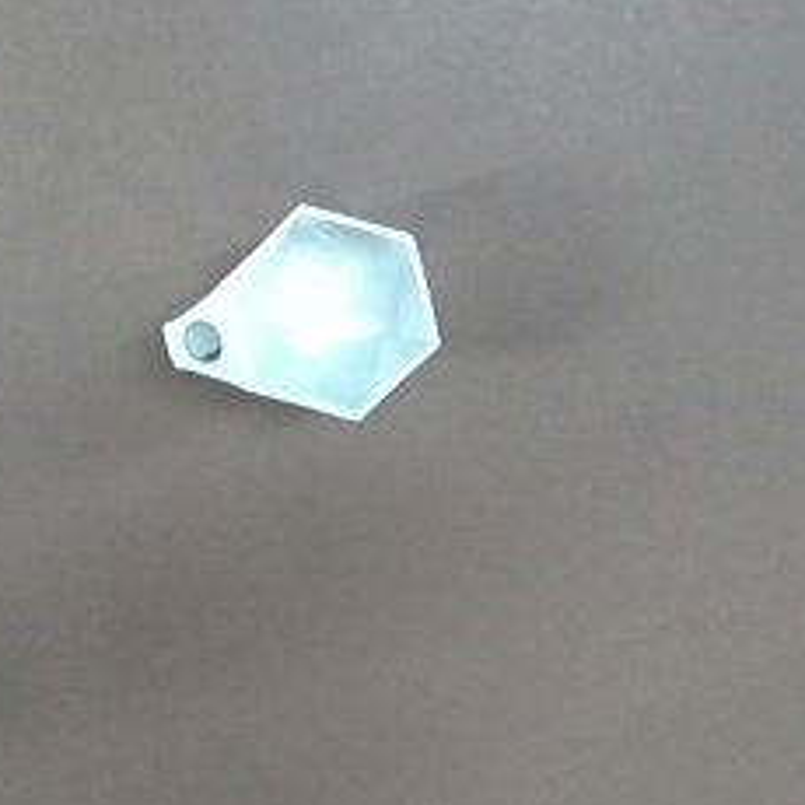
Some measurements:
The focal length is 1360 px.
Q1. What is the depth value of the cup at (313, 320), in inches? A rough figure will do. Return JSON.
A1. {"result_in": 24}

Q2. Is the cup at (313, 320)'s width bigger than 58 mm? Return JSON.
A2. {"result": true}

